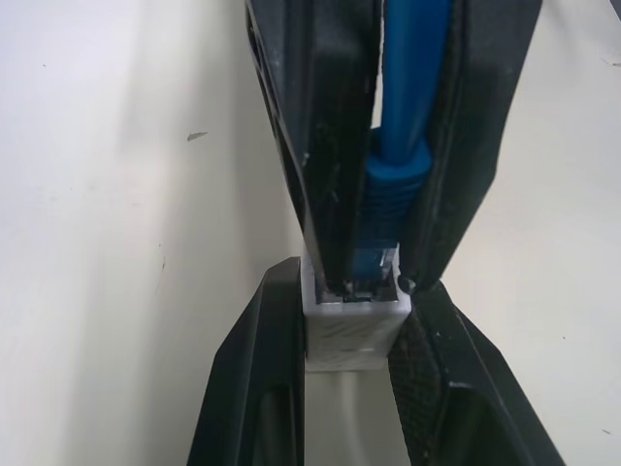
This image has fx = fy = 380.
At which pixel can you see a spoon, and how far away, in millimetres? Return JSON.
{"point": null, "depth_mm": null}
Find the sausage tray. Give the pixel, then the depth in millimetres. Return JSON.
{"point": null, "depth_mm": null}
